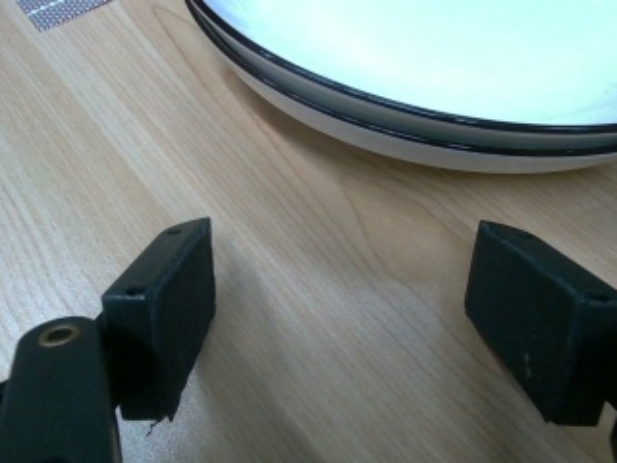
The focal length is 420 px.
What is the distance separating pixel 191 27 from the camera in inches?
6.22

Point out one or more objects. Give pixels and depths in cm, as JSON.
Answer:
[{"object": "large white plate", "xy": [473, 58], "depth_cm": 13.7}]

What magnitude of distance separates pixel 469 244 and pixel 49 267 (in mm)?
113

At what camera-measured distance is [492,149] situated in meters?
0.088

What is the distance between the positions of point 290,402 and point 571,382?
0.181 ft

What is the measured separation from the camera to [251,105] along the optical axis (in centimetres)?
13.8

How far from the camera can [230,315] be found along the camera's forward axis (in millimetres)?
104

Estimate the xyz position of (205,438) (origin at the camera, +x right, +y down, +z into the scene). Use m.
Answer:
(-0.022, 0.045, 0.090)

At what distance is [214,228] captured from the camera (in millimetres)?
116

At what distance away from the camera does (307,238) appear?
11.4 cm

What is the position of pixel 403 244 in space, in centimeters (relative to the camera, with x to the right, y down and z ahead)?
(2.6, 0.3, 11.4)

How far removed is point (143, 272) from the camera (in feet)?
0.227

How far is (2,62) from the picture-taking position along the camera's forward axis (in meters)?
0.148

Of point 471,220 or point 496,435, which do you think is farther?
point 471,220

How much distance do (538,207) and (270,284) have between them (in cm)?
7.9

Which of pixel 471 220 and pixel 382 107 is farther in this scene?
pixel 471 220

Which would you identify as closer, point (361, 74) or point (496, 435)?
point (496, 435)
